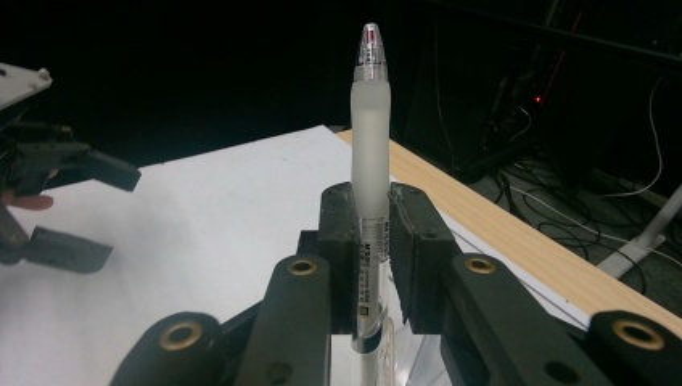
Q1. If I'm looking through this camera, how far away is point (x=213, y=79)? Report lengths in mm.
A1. 1057mm

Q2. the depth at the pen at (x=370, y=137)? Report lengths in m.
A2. 0.08m

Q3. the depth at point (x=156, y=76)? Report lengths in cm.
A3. 93cm

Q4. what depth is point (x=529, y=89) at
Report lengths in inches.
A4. 68in

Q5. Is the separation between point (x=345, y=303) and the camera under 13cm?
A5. Yes

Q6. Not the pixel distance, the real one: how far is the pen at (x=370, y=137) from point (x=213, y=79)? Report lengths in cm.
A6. 110cm

